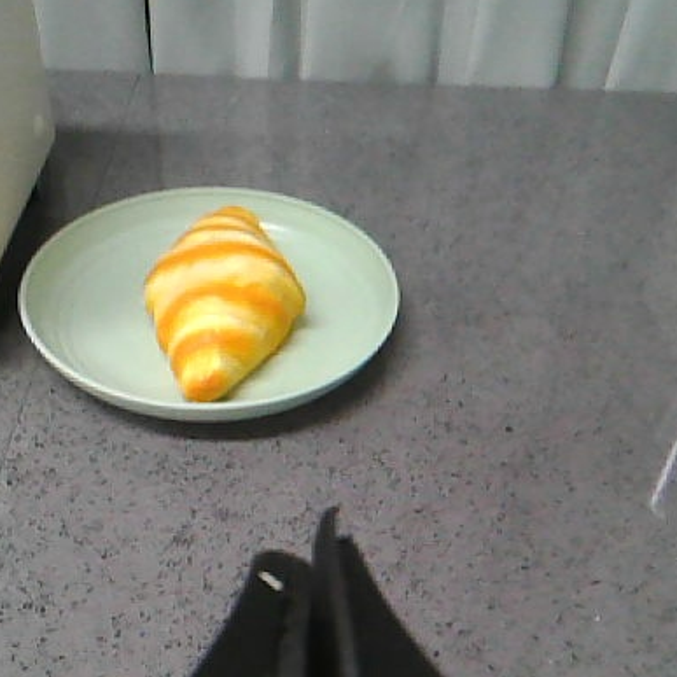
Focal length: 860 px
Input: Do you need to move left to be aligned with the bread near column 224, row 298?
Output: Yes
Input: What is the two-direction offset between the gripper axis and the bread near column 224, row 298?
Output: Left by 1.5 in, then down by 1.5 in
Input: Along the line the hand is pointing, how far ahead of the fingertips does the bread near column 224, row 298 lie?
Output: 12.1 in
